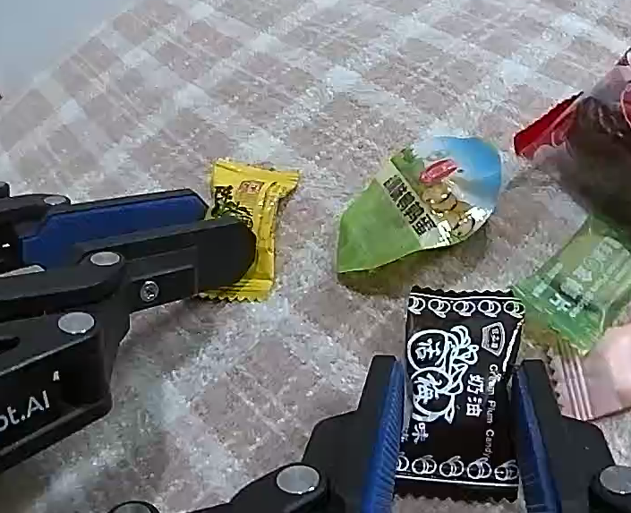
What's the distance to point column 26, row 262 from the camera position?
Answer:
13.7 cm, roughly.
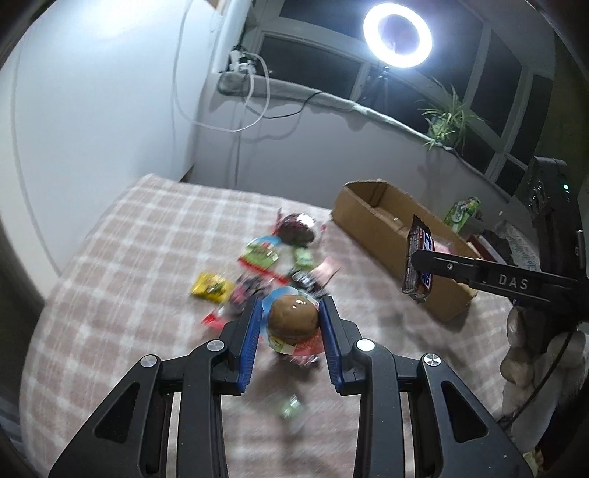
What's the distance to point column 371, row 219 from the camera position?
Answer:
30.1 cm, roughly.
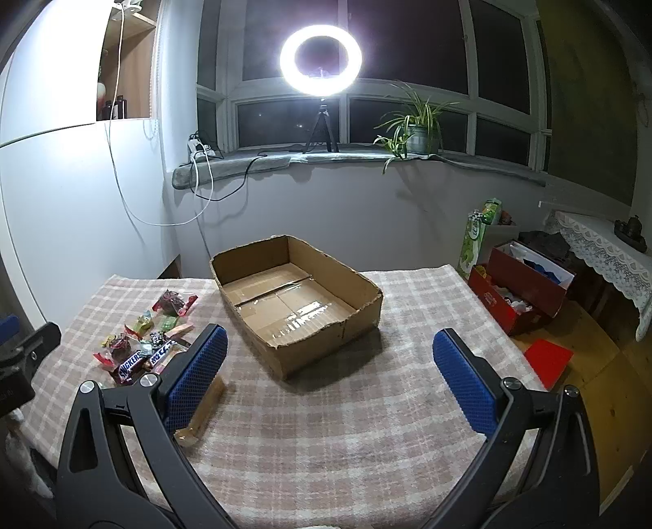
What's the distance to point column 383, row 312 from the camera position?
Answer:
37.8 cm, roughly.
